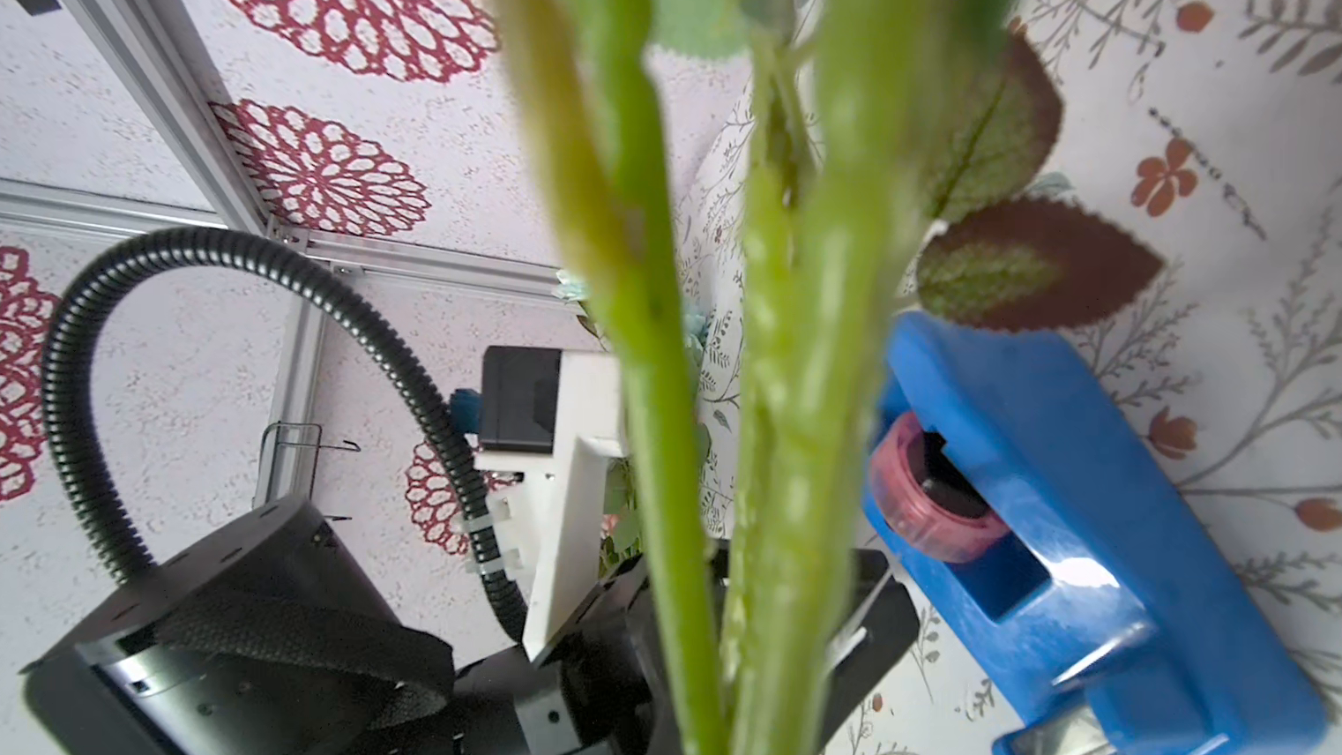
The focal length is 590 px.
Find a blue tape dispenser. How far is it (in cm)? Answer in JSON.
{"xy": [1059, 553], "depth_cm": 12.3}
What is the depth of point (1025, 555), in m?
0.145
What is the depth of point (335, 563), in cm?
18.5
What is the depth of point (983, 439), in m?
0.132
